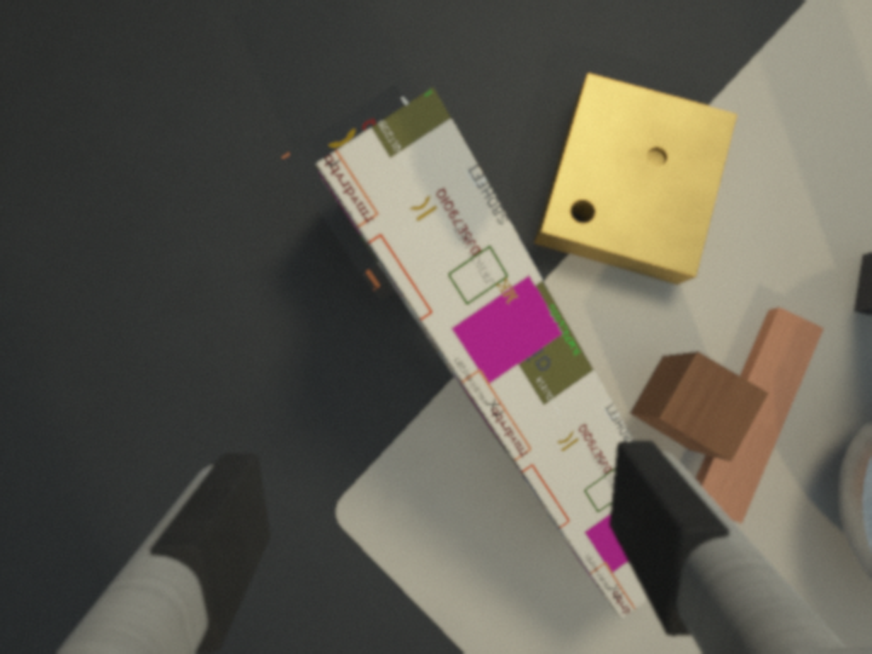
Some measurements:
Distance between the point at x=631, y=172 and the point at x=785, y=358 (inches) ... 5 in
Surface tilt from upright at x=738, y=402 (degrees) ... 90°
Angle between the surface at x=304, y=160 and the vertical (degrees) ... 90°
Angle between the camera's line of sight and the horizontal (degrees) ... 83°
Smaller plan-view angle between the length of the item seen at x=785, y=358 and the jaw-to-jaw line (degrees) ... 61°
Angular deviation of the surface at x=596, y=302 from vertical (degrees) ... 90°
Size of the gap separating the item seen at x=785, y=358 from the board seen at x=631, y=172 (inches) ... 2 in
